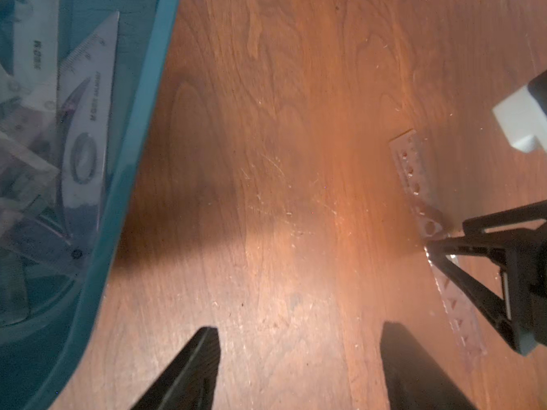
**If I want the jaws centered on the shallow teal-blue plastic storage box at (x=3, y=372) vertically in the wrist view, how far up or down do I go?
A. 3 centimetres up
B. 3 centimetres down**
B.

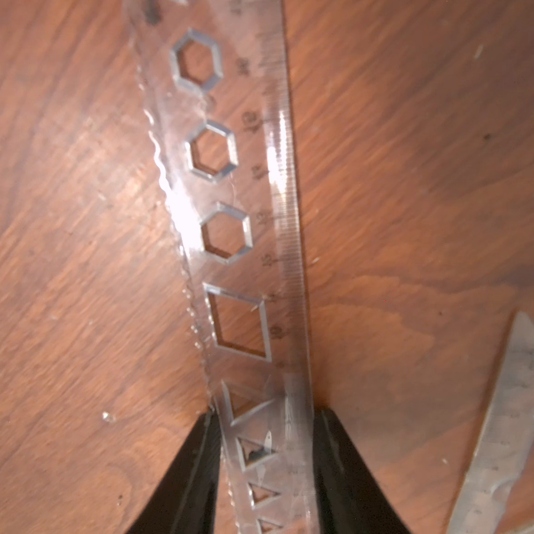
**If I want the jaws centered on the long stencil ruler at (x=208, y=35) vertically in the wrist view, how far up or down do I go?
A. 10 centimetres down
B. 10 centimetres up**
B.

